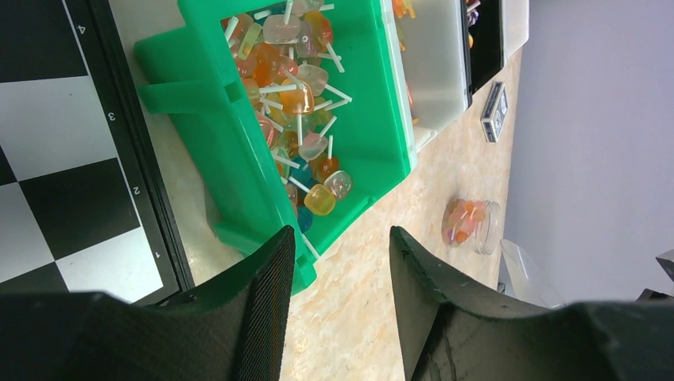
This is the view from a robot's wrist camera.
How far are you from the green plastic bin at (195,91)? Measure from the fingertips. Reply in plain English. 3.4 inches away.
The chessboard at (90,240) sits on which side of the fingers, left or right? Reply in plain English. I'm going with left.
Checking: how far is the chessboard from my camera right now? Reply in plain English. Roughly 6.0 inches from the viewpoint.
